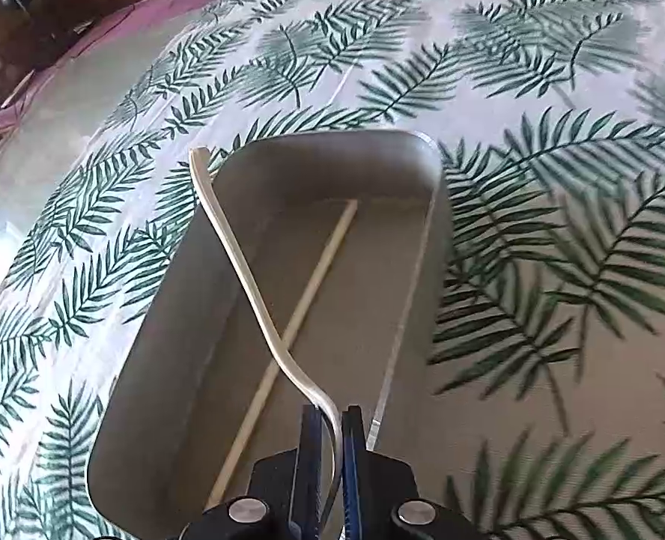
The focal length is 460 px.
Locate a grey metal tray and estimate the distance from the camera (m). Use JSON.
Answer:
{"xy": [334, 177], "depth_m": 0.255}

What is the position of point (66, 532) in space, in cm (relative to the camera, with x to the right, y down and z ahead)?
(-16.0, 15.3, 20.9)

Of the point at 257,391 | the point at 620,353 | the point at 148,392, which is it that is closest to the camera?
the point at 620,353

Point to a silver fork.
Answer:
(244, 267)

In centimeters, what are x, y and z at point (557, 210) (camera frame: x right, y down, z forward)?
(12.0, -3.3, 22.6)

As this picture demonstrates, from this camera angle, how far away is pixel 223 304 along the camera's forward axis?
0.249m

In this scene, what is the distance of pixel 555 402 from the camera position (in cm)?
17.5

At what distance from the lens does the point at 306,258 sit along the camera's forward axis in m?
0.258

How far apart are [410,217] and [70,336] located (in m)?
0.250

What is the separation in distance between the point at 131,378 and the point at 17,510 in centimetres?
17.0

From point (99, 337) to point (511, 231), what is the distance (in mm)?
267

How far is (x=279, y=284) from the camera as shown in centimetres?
25.5

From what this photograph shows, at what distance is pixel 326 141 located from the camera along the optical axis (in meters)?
0.238

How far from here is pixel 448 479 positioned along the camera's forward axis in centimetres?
17.3

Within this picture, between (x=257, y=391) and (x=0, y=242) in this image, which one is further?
(x=0, y=242)

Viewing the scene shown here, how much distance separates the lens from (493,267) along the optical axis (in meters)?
0.221

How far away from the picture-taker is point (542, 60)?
30.0 centimetres

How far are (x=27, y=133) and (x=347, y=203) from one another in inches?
25.43

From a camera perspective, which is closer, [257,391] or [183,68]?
[257,391]
